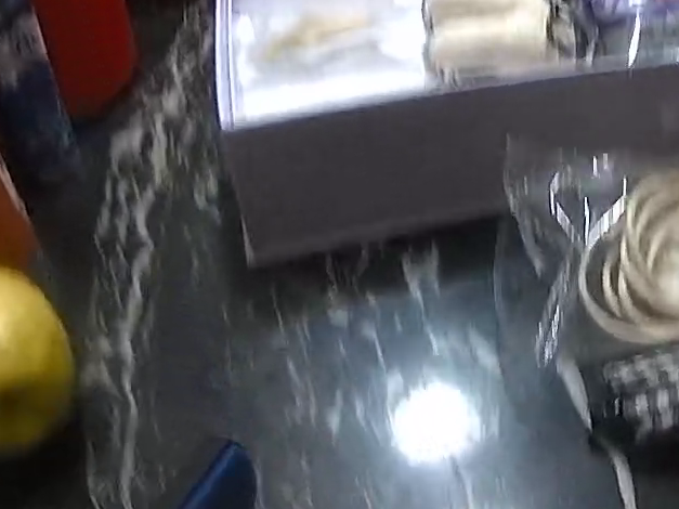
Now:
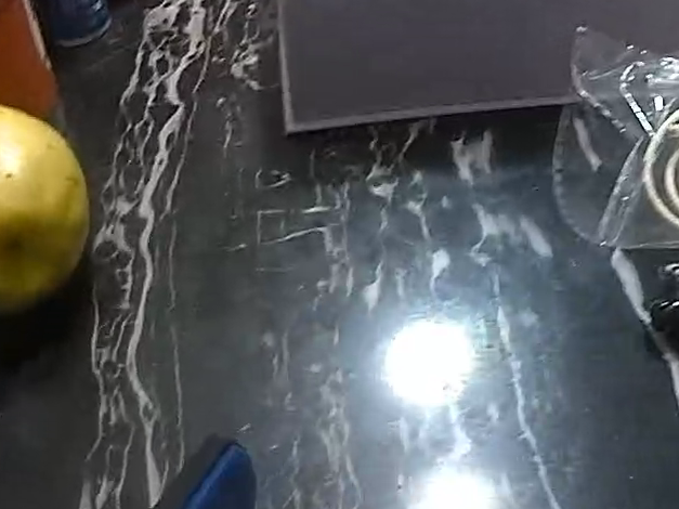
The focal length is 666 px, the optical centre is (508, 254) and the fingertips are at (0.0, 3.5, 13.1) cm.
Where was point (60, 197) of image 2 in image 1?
[44, 355]
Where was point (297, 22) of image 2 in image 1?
[245, 161]
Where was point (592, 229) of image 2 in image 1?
[532, 341]
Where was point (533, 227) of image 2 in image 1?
[480, 342]
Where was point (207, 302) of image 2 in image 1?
[188, 436]
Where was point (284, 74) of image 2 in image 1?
[240, 209]
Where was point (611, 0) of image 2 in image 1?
[542, 103]
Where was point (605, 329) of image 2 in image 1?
[552, 435]
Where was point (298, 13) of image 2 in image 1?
[244, 154]
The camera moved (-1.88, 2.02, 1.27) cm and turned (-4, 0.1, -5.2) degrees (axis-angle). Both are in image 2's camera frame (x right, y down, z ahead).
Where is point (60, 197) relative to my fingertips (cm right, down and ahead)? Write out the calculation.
In image 1: (44, 355)
Lens distortion: too large to triangulate
Depth ≈ 14.0 cm
Right of the camera ≈ -11.3 cm
Down from the camera ≈ -1.4 cm
Offset = (right, down, depth) - fingertips = (-11.3, -1.4, 14.0) - (0.0, 3.5, 13.1) = (-11.3, -4.9, 0.9) cm
Is that point where the fingertips would close? no
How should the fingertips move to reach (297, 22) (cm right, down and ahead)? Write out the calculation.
In image 1: (245, 161)
Lens distortion: too large to triangulate
Depth ≈ 18.5 cm
Right of the camera ≈ -6.4 cm
Down from the camera ≈ -7.0 cm
Offset = (right, down, depth) - fingertips = (-6.4, -7.0, 18.5) - (0.0, 3.5, 13.1) = (-6.4, -10.5, 5.4) cm
Is that point where the fingertips would close? no
